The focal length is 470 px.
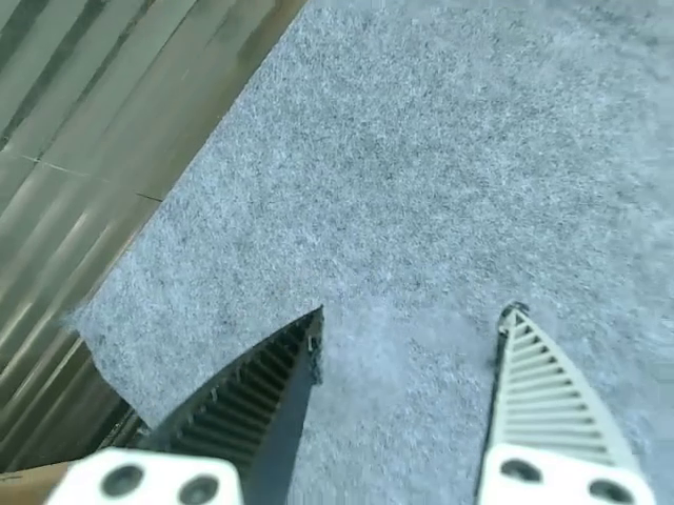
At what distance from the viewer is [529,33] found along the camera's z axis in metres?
0.210

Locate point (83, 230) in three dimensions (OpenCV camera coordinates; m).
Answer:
(-0.151, -0.013, 0.285)

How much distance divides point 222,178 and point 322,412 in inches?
5.40

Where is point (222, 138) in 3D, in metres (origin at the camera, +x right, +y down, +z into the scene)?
(-0.064, -0.064, 0.268)

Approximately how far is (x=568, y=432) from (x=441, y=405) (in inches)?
5.30

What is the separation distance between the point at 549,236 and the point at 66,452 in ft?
1.009

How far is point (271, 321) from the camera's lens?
24.8 cm

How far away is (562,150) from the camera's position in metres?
0.201

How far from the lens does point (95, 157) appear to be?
0.877ft

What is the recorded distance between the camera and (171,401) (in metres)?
0.267

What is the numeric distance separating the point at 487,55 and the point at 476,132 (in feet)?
0.116

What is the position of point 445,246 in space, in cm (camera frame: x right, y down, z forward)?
(5.0, -0.3, 21.7)

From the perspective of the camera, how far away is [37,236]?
0.276 m

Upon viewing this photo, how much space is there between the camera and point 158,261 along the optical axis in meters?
0.279

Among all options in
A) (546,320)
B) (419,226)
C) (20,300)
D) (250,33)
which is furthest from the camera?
(20,300)

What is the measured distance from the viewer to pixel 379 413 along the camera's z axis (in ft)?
0.730

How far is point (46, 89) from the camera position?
0.782 feet

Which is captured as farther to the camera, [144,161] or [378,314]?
[144,161]

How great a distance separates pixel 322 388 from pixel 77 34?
211 mm

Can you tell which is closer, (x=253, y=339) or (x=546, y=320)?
(x=546, y=320)

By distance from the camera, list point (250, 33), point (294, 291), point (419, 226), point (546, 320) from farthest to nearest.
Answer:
point (250, 33) → point (294, 291) → point (419, 226) → point (546, 320)

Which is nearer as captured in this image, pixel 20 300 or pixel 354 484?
pixel 354 484

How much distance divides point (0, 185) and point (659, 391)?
322 mm
